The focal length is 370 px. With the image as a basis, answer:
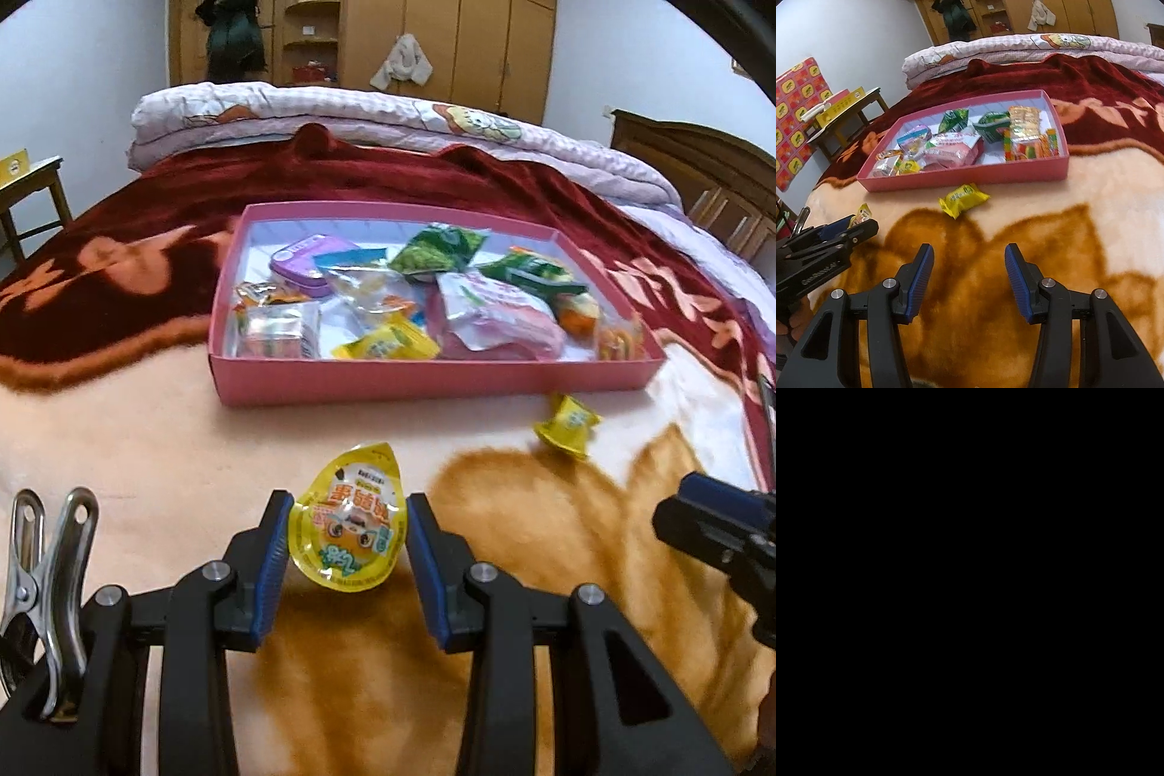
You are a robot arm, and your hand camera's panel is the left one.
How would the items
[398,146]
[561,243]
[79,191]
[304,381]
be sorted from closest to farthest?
[304,381], [561,243], [398,146], [79,191]

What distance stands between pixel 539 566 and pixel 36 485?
23.9 centimetres

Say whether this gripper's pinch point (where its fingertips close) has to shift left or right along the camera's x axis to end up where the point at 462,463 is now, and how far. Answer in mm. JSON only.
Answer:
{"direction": "right", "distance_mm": 49}

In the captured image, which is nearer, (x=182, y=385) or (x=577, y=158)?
(x=182, y=385)

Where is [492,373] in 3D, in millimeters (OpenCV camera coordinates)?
(49, -7, 165)

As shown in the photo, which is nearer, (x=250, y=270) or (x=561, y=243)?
(x=250, y=270)

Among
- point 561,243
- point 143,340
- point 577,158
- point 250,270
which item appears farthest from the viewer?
point 577,158

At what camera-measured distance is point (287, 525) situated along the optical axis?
10.3 centimetres

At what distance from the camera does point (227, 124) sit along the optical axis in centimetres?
71.2

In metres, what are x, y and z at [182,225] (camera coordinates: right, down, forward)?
(-0.195, -0.164, 0.290)

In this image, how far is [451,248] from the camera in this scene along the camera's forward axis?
220 mm

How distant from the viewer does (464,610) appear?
0.069m

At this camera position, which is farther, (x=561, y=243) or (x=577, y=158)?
(x=577, y=158)

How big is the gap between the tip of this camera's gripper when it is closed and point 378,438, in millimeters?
41

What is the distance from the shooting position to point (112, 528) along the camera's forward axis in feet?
0.364

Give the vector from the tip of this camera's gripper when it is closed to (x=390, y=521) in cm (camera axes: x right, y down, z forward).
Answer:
(1.6, 0.0, -1.8)

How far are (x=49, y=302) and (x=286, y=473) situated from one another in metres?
0.241

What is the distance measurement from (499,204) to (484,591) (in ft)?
1.811

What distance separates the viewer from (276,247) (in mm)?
256

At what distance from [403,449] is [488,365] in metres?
0.053

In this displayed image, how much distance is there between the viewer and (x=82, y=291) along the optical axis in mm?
192

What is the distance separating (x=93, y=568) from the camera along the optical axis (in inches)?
3.84

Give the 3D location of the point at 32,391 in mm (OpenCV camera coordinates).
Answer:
(-215, -2, 143)

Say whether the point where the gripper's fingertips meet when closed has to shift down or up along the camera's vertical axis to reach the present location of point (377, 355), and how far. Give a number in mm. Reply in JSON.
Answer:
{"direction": "up", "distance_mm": 57}

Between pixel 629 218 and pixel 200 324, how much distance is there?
88.0cm

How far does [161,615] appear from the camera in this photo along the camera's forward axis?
58 millimetres

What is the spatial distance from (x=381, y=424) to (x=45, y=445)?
0.590 ft
